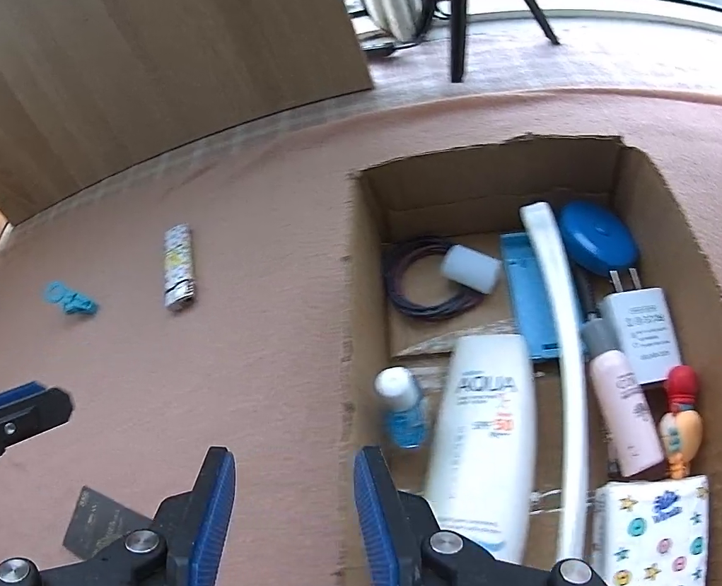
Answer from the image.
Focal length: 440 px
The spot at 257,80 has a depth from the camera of 38.9 cm.
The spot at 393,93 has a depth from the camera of 38.5 cm.
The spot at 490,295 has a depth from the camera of 23.7 cm.
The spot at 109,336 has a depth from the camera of 30.7 cm.
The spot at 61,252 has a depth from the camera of 40.4 cm.
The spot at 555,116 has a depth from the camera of 31.4 cm.
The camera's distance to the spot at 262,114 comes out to 41.6 cm.
